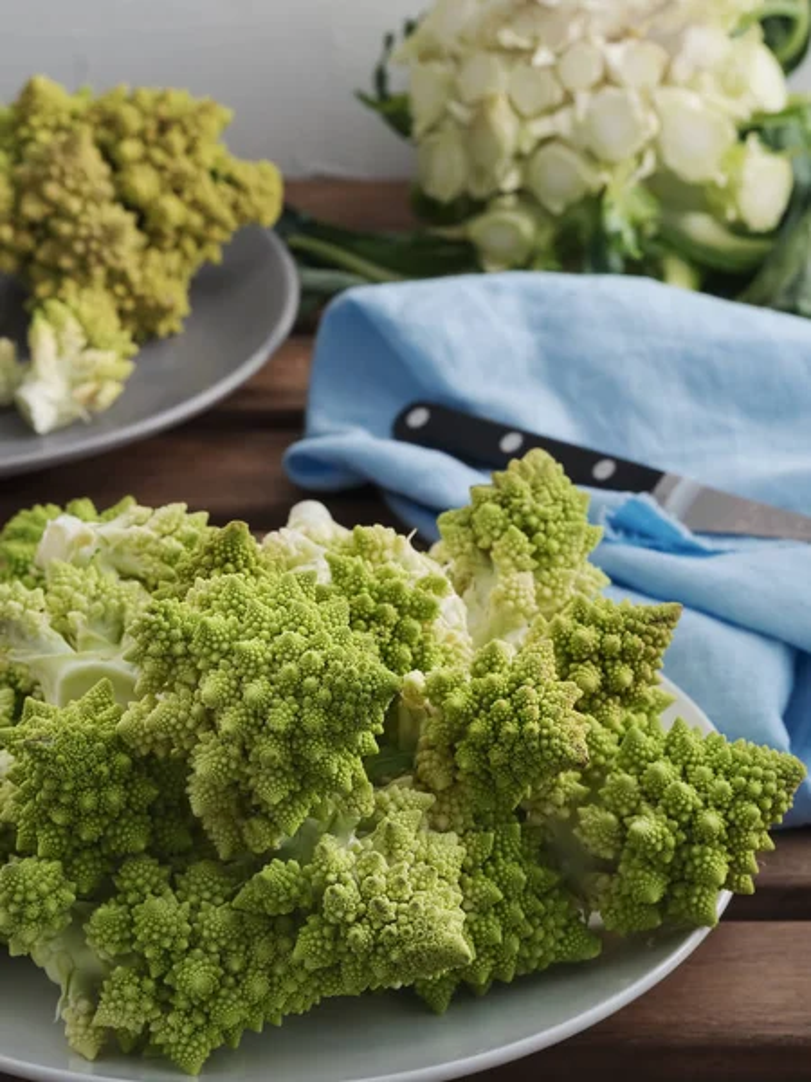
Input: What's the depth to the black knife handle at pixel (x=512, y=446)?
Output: Depth: 0.849 metres.
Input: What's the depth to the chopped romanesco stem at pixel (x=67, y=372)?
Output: Depth: 0.872 metres.
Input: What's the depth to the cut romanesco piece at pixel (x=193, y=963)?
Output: Depth: 0.609 metres.
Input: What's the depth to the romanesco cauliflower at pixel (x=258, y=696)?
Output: Depth: 0.600 metres.
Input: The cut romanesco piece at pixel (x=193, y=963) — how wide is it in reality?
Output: Somewhere near 0.053 metres.
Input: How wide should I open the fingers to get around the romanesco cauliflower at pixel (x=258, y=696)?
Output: Roughly 0.068 metres.
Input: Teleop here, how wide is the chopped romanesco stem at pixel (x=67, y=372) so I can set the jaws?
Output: Somewhere near 0.046 metres.
